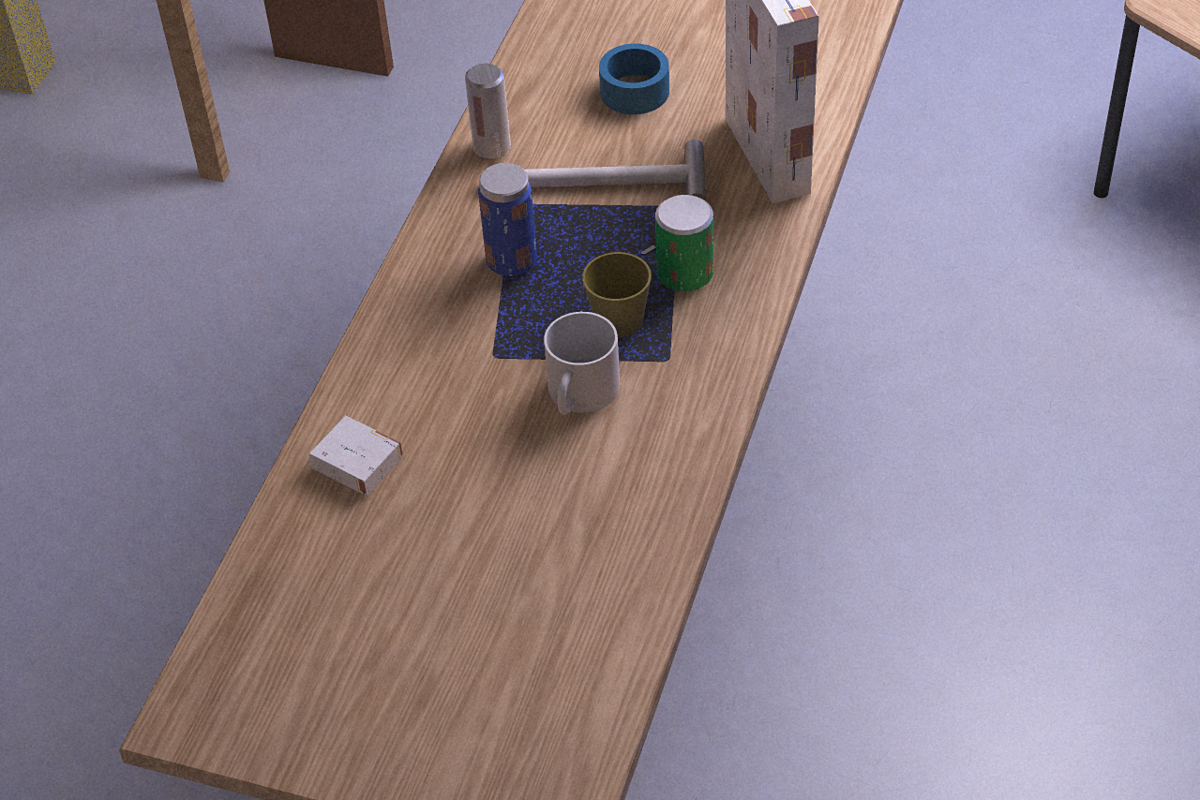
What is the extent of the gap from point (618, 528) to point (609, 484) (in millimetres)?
68

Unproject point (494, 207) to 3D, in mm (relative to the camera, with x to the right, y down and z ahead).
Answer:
(-134, -245, 2643)

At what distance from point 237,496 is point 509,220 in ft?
3.803

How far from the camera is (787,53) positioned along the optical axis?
8.615ft

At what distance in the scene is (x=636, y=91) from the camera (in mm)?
2915

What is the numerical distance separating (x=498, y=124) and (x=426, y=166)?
4.408 feet

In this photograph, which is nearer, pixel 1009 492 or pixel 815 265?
pixel 1009 492

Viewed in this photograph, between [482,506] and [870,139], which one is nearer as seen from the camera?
[482,506]

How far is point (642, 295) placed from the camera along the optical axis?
260.4 cm

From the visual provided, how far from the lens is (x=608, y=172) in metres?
2.832

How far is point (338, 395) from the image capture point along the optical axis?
261.0 centimetres

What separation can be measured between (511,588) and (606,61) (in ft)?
2.953

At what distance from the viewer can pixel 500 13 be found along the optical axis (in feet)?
14.740

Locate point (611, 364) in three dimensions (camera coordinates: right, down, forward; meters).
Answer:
(0.014, -0.043, 2.537)

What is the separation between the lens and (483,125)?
284.6 cm

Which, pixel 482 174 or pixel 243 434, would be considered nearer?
pixel 482 174

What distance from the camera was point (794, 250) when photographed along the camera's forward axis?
2.750 metres

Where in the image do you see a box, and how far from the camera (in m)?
(355,455), 2.505 m

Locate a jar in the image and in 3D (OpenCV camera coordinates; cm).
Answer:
(507, 219), at (-11.8, -23.1, 265.6)
